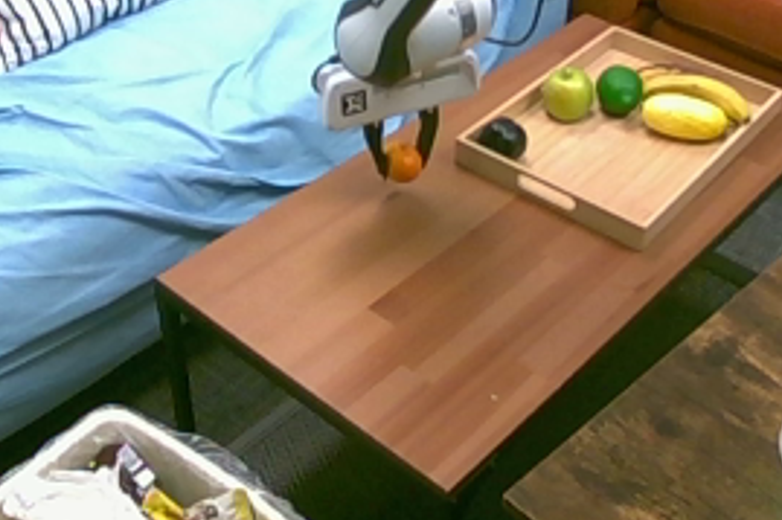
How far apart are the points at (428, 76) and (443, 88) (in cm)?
2.6
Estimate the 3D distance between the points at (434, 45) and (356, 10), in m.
0.088
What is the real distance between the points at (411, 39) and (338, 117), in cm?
24.5
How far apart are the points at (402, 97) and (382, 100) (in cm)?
2.6
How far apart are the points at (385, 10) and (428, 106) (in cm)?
28.0
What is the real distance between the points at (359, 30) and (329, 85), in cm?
17.6
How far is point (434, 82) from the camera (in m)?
1.378
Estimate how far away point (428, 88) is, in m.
1.380
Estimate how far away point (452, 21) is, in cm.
119.2
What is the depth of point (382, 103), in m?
1.369
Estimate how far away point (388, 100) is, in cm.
136.9
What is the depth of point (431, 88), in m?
1.382
